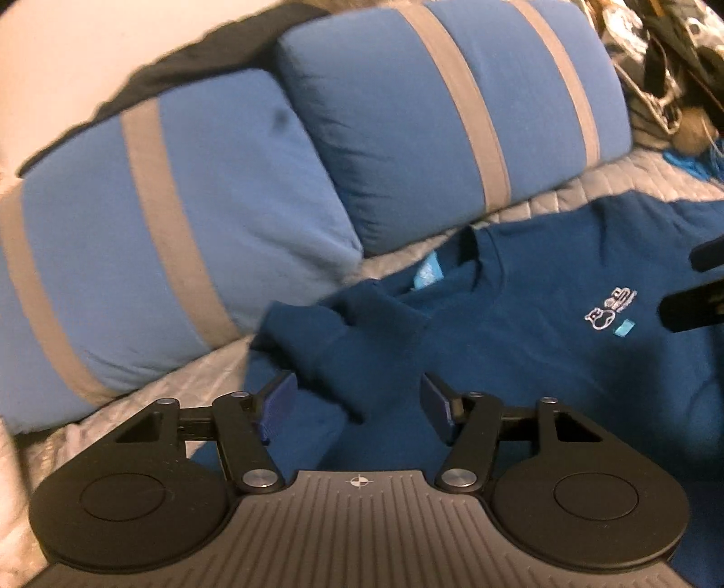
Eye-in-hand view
Looking through the camera, the spot at pixel (330, 419) is about 22.7 centimeters away.
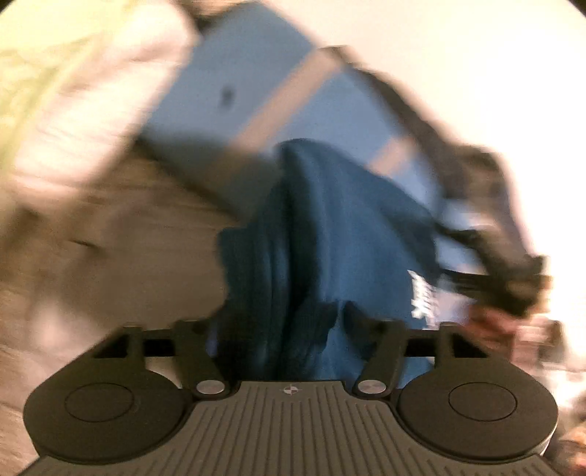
Looking through the camera, the spot at pixel (404, 393) is about 5.5 centimeters away.
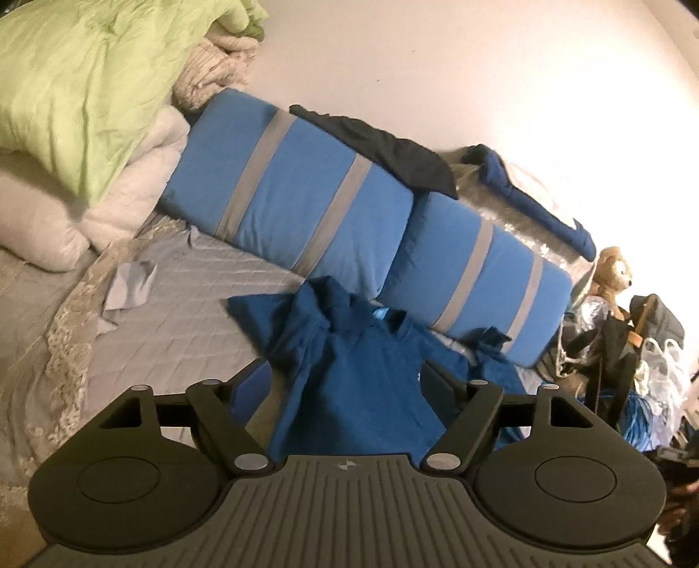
Looking through the camera, the spot at pixel (377, 365) is about 54.8 centimeters away.
